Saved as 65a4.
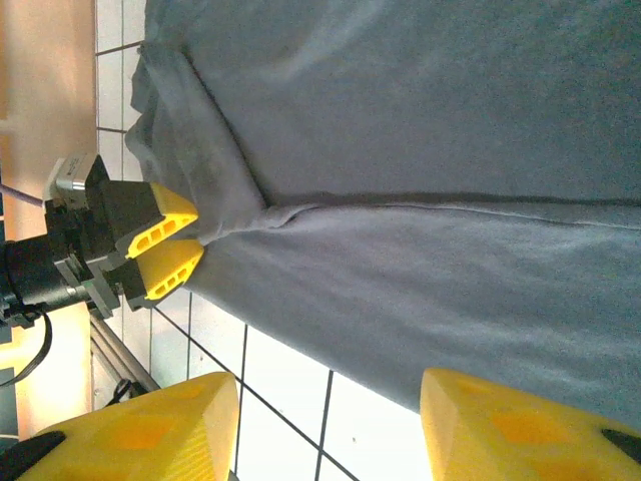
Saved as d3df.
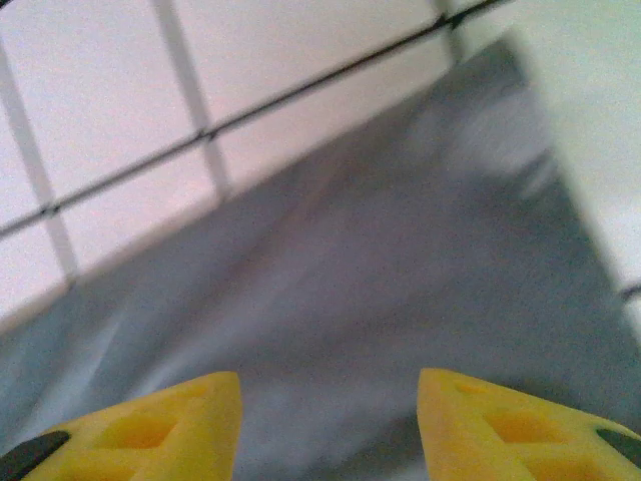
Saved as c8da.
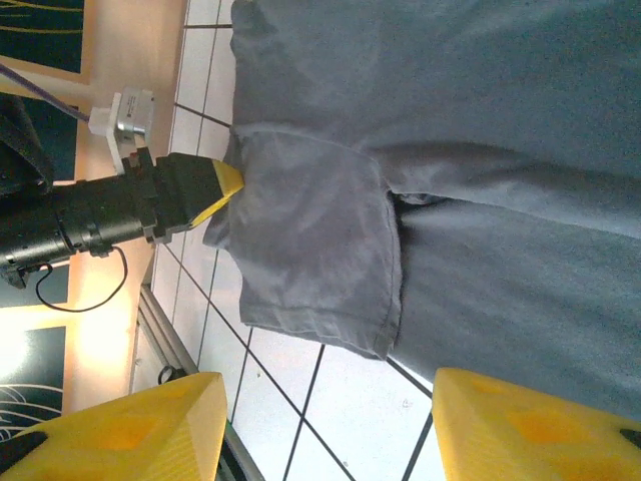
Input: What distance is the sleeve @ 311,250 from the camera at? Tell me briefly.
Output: Looks like 30.9 centimeters.
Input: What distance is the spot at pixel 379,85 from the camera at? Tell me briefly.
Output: Roughly 25.8 centimeters.
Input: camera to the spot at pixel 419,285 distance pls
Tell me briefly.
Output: 23.2 centimeters, roughly.
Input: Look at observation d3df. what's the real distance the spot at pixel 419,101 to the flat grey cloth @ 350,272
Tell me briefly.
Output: Roughly 6.5 centimeters in a straight line.
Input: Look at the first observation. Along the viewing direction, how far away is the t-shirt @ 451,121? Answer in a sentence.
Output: Its depth is about 18.9 centimeters.
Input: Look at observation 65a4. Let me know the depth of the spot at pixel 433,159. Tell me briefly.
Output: Approximately 19.7 centimeters.
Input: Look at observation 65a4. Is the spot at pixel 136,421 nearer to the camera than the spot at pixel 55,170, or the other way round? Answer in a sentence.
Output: It looks like the spot at pixel 136,421 is nearer.
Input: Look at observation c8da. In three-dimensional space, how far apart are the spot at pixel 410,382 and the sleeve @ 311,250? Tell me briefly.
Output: Roughly 12.2 centimeters in a straight line.
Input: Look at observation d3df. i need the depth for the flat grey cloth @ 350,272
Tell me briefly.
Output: 15.1 centimeters or so.
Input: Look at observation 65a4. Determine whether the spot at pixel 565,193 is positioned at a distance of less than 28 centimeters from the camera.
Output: Yes.
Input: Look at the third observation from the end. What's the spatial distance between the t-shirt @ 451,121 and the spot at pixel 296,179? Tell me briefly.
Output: approx 11.4 centimeters
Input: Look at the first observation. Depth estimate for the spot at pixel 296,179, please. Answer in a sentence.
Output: The spot at pixel 296,179 sits about 26.9 centimeters away.
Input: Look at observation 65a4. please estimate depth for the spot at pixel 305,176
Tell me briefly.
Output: Approximately 26.3 centimeters.
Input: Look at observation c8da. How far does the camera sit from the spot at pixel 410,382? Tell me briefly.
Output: Roughly 24.2 centimeters from the viewpoint.
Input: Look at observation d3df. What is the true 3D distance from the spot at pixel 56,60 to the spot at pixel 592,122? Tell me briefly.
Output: Roughly 22.1 centimeters.
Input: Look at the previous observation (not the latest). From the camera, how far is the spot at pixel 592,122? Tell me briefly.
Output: 12.0 centimeters.
